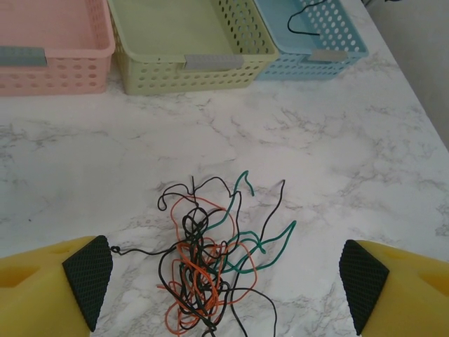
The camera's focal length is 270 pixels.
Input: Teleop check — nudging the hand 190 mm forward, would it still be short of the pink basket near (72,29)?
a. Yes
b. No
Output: a.
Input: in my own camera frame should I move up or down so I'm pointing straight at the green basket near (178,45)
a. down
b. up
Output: b.
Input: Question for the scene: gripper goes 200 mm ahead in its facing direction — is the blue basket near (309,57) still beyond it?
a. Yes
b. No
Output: a.
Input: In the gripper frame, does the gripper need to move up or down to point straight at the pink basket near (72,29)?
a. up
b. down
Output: a.
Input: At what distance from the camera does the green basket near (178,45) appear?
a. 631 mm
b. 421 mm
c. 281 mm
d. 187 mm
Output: b.
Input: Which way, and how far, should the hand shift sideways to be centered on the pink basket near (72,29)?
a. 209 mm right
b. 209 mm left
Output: b.
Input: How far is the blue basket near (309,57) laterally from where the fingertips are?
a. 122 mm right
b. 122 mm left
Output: a.
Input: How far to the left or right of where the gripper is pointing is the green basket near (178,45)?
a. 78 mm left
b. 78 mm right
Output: a.
